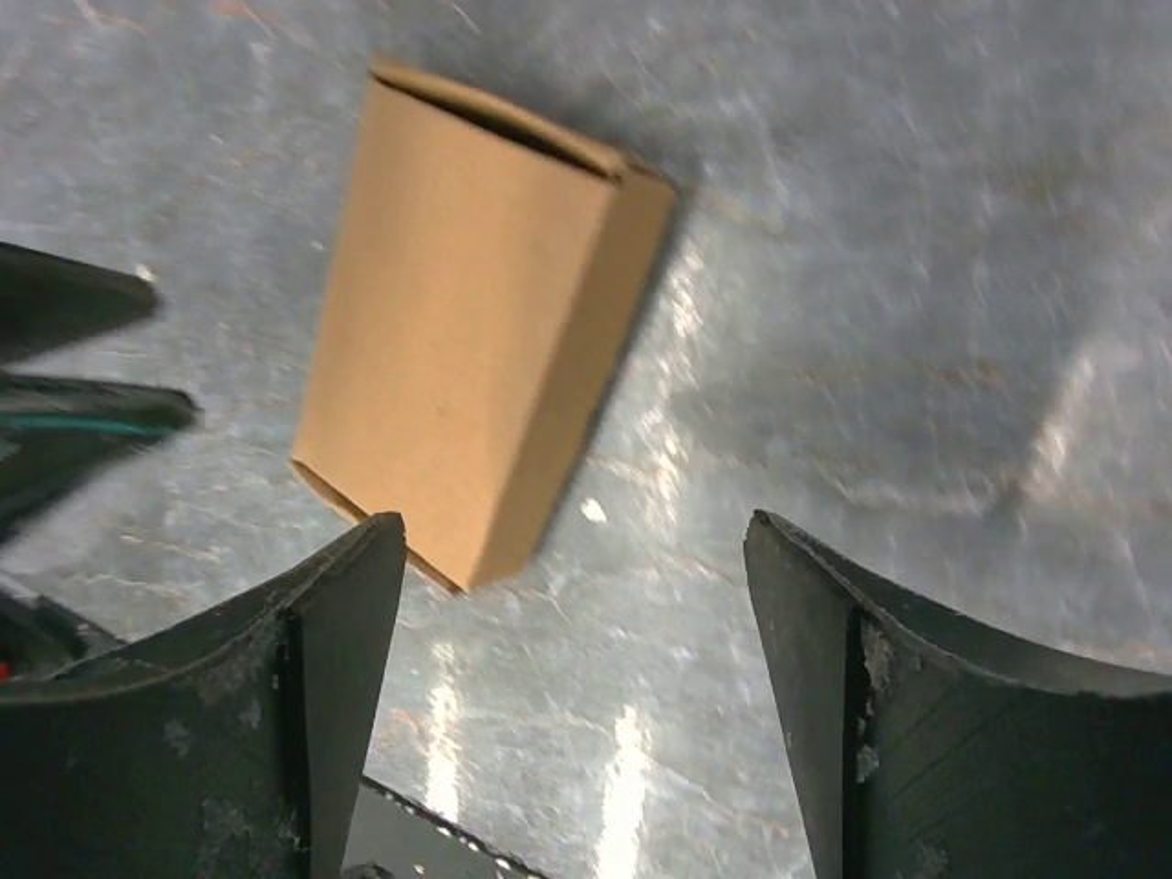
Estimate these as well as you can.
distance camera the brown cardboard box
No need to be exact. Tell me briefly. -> Seen from the camera, the brown cardboard box lies at a depth of 18 cm.
